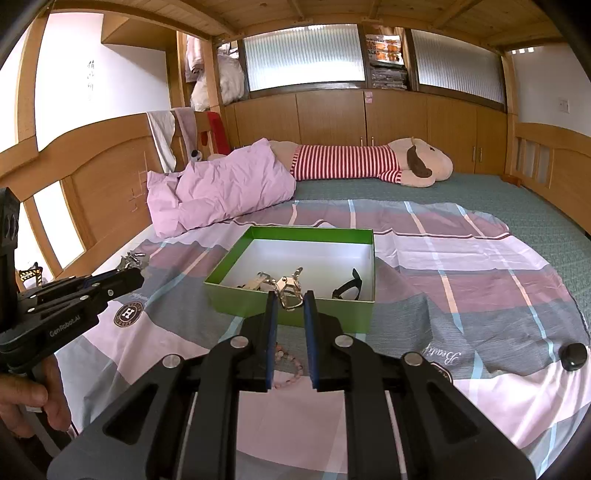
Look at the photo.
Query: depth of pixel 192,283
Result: Around 46.4 cm.
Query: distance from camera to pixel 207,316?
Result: The depth is 37.7 cm.
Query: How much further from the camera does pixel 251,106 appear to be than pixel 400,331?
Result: Around 85.8 cm, I think.
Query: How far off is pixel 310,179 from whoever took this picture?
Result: It's 106.6 cm away.
